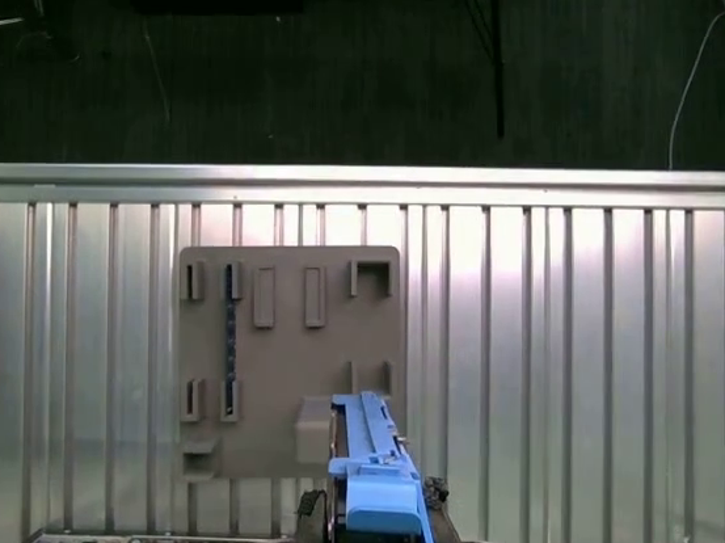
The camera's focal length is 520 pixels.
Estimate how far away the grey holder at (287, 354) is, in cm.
48.6
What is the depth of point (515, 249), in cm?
49.6
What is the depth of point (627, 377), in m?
0.496
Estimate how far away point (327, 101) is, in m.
1.284
